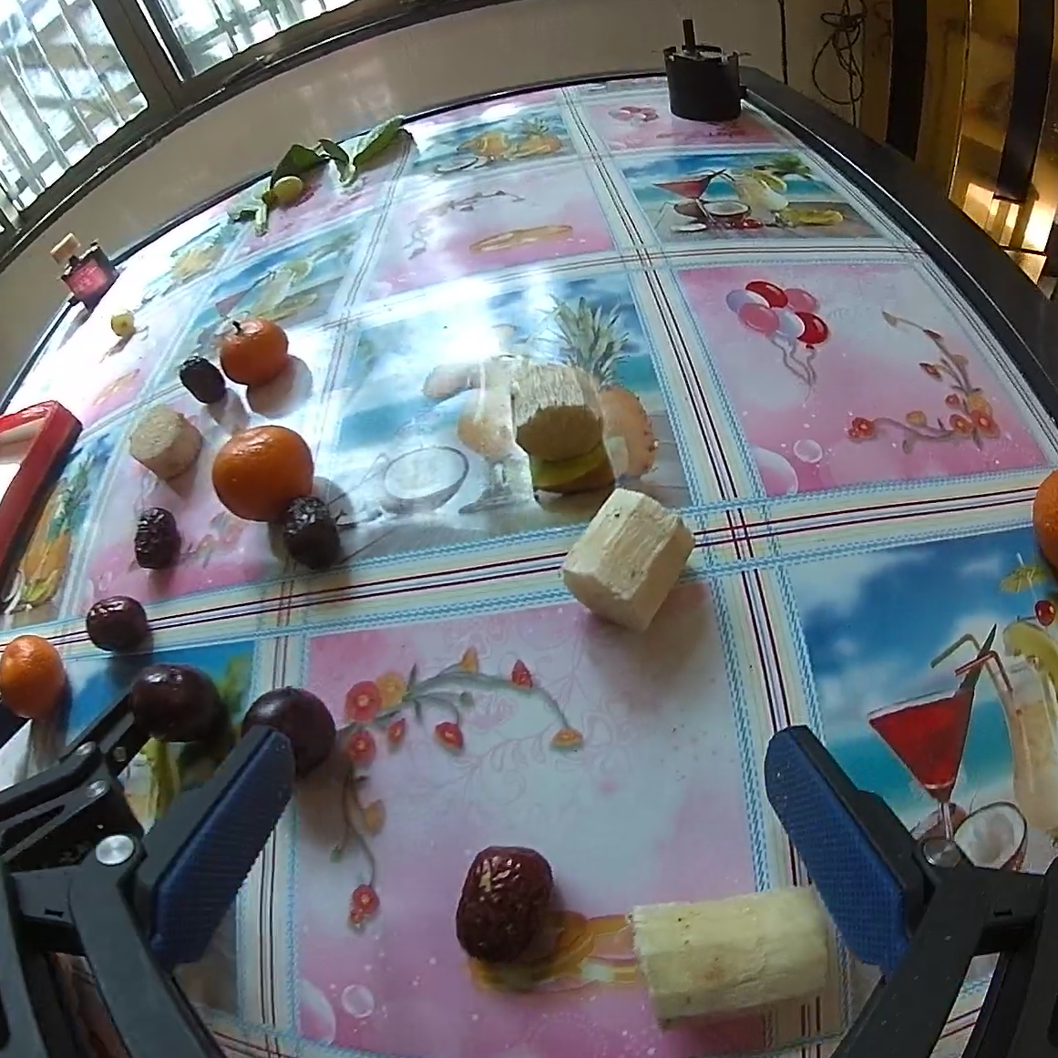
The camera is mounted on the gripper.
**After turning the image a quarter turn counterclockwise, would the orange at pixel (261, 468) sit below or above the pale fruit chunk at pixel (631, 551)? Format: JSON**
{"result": "below"}

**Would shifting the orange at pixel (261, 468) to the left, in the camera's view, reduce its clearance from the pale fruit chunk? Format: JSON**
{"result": "no"}

